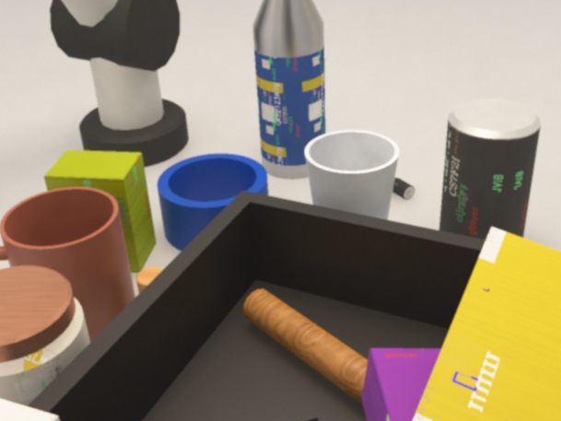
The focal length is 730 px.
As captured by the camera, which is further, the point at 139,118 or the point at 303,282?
the point at 139,118

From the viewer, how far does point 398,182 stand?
676 mm

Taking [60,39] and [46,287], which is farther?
[60,39]

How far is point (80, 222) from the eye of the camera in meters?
0.555

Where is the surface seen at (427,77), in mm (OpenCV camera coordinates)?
(186, -167, 925)

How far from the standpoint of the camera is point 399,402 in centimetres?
37.1

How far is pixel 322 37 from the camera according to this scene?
668 mm

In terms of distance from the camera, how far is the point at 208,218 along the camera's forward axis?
1.948ft

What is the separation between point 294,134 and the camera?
0.694 metres

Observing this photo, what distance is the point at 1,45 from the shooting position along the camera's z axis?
111.4cm

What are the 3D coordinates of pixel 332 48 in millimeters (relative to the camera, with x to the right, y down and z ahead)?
(73, -229, 1035)

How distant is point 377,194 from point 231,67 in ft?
1.643

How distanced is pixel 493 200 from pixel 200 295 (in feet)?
0.738

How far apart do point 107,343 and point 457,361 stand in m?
0.197

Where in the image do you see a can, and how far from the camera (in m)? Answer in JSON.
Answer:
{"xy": [488, 167], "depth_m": 0.527}

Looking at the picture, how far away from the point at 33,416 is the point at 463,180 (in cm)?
35.6

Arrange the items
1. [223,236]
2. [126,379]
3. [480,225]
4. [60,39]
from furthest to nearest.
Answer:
[60,39] → [480,225] → [223,236] → [126,379]

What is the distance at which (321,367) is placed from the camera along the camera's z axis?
0.471 m
